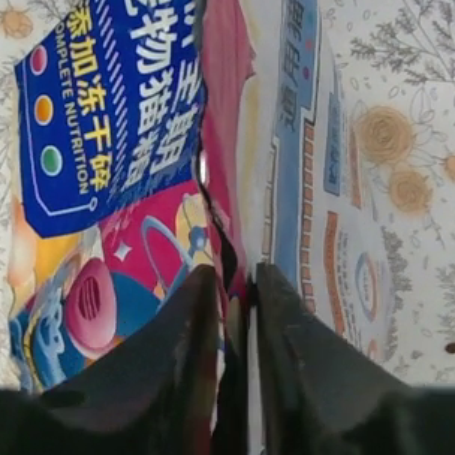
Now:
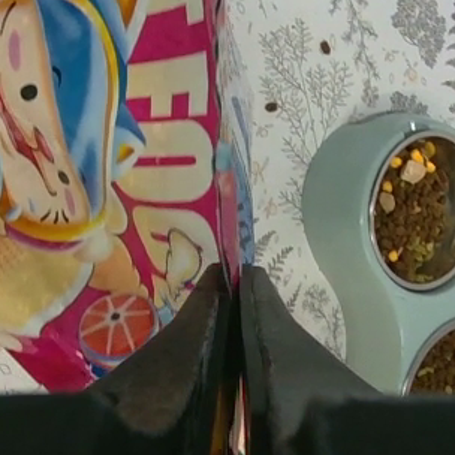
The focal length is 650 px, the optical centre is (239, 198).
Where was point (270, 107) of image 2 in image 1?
[451, 347]
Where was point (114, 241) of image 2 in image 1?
out of view
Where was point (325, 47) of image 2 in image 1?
out of view
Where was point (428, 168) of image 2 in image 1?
out of view
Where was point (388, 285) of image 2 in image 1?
out of view
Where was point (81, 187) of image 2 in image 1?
out of view
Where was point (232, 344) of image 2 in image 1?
on the gripper
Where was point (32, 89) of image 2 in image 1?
out of view
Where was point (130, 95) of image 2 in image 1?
out of view
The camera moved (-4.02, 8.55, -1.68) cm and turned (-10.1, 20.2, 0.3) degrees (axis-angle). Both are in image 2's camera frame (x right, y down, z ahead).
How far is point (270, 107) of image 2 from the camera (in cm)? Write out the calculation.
Match in image 1: (451, 347)
Lens distortion: small
Without the rotation = (451, 347) rotated by (10.1, -20.2, -0.3) degrees = (213, 224)
Shift in y = 224 - 107 = 117 px
Pixels from centre = 224 - 198 = 26 px
Depth = (focal length × move down - pixels from centre × move ahead) / shift = (650 × 8.55 - 26 × (-1.68)) / 117 = (5557.5 - (-43.68)) / 117 = 5601.18 / 117 = 47.9 cm
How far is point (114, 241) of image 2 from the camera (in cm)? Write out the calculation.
Match in image 1: out of view, so can't triangulate
Depth ≈ 17.7 cm
